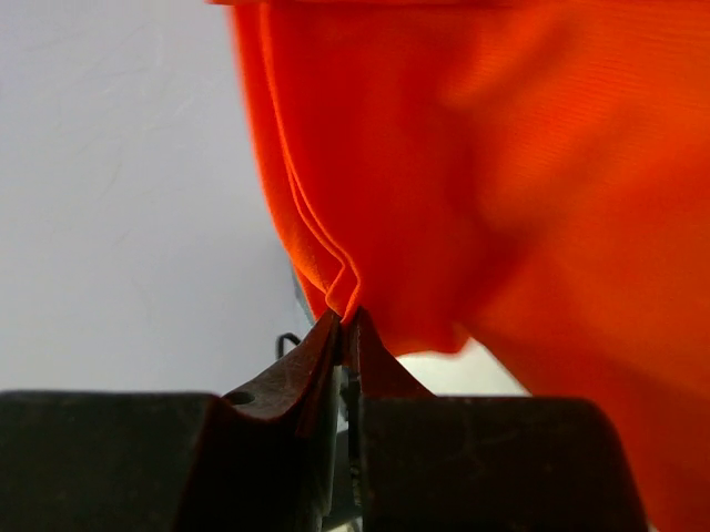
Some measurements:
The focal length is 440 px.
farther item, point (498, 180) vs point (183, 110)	Point (183, 110)
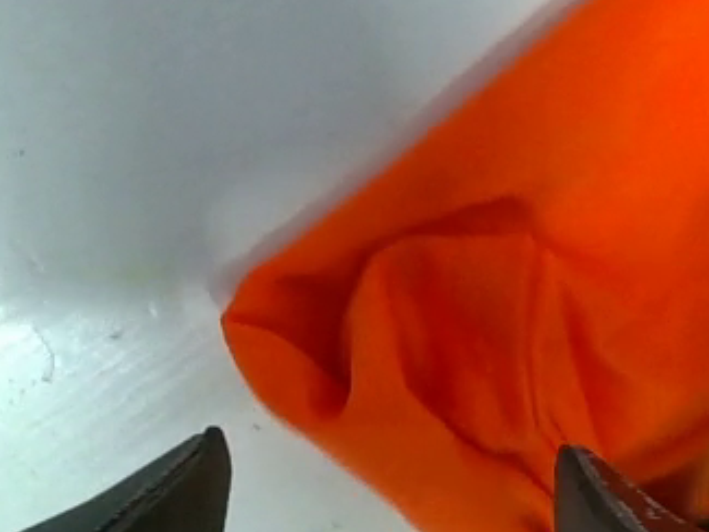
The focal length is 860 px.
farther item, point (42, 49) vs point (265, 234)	Point (265, 234)
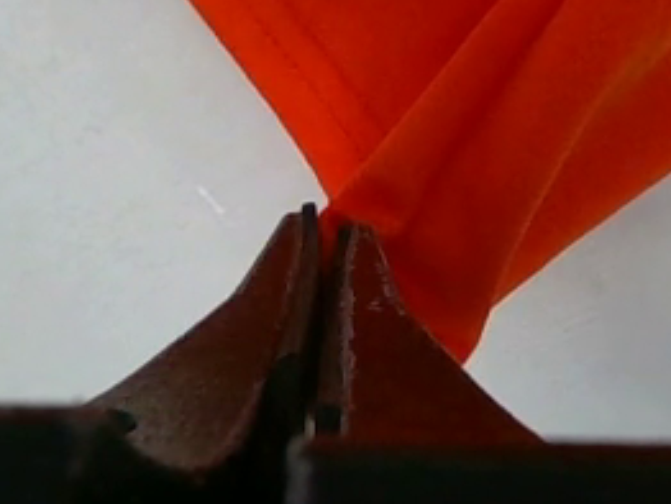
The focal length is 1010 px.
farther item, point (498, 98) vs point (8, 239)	Point (8, 239)
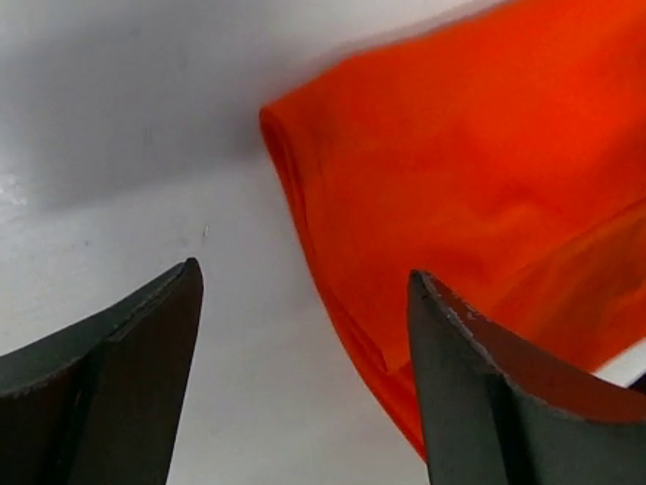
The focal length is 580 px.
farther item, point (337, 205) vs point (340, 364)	Point (340, 364)
